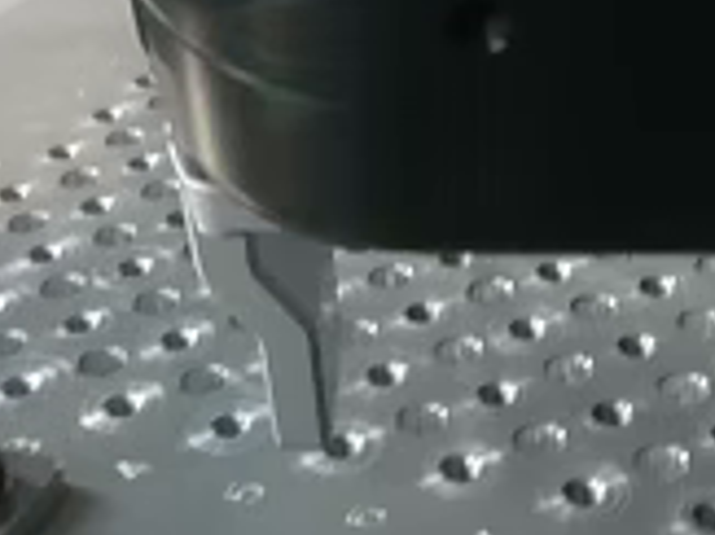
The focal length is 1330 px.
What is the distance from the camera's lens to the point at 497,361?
0.231m

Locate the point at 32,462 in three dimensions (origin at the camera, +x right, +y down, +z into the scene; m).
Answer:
(-0.051, 0.031, 0.211)

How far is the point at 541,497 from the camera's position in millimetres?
200

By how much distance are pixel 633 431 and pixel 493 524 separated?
0.031 m

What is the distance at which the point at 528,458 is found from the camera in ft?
0.684

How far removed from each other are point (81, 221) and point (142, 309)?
38mm

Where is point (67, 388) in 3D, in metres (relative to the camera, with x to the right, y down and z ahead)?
(-0.050, 0.021, 0.234)

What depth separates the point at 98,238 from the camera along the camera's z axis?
0.279m

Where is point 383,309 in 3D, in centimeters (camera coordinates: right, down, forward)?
(0.5, 0.8, 24.8)

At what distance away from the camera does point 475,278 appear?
0.255 meters

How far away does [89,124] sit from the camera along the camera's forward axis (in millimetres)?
323

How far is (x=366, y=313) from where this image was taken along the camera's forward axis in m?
0.247

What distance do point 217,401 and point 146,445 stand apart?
1.5 centimetres

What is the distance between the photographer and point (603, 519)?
7.69 inches

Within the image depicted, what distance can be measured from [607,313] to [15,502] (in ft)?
0.357

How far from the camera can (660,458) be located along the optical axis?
207mm

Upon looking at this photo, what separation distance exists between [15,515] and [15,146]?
0.444 ft
